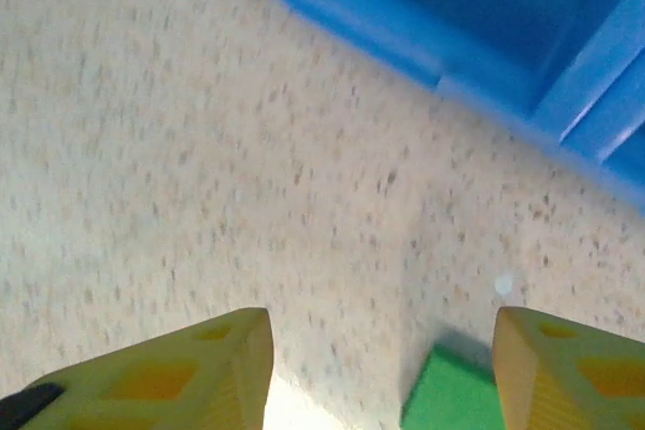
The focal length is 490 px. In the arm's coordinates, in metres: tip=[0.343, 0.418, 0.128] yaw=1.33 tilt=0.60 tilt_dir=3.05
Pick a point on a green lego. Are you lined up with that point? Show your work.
Green lego: pixel (454, 400)
Going straight down, the gripper lands at: (408, 269)
Gap right in the picture ~ 0.017 m
Gap up in the picture ~ -0.047 m
Picture right, in the arm's axes = (cos(yaw), sin(yaw)) = (cos(1.33), sin(1.33)) = (0.238, 0.971)
Picture up, in the arm's axes = (-sin(yaw), cos(yaw)) = (-0.971, 0.238)
Move = gap right * picture right + gap up * picture up = 0.017 * (0.238, 0.971) + (-0.047) * (-0.971, 0.238) = (0.050, 0.005) m
Target = tip + move = (0.343, 0.418) + (0.050, 0.005) = (0.393, 0.423) m
Distance to move = sqrt(0.050**2 + 0.005**2) = 0.050 m
Lined up (within 0.02 m)? 0.050 >= 0.02, so no
